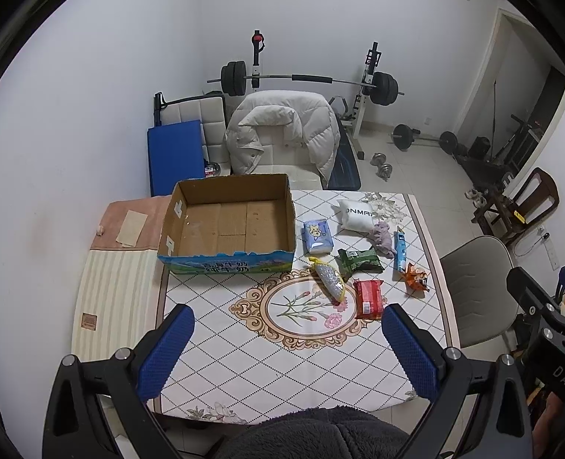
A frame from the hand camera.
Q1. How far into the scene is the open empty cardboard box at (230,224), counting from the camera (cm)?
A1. Roughly 64.7 cm

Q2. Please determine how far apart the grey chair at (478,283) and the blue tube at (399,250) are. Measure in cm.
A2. Roughly 37.7 cm

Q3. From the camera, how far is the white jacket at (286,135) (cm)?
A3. Roughly 108.9 cm

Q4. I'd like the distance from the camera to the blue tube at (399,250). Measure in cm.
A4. Roughly 59.5 cm

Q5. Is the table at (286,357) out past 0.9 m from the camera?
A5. No

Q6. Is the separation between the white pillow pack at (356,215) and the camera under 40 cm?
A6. No

